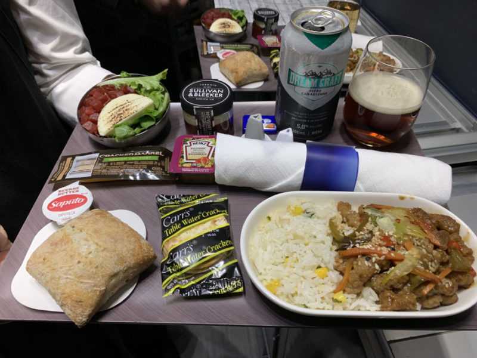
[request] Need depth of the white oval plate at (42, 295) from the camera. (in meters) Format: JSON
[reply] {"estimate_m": 0.256}
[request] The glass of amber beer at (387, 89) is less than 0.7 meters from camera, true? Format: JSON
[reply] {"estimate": true}
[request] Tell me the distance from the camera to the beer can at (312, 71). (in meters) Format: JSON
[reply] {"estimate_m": 0.298}
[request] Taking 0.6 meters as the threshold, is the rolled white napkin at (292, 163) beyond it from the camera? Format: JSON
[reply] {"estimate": false}
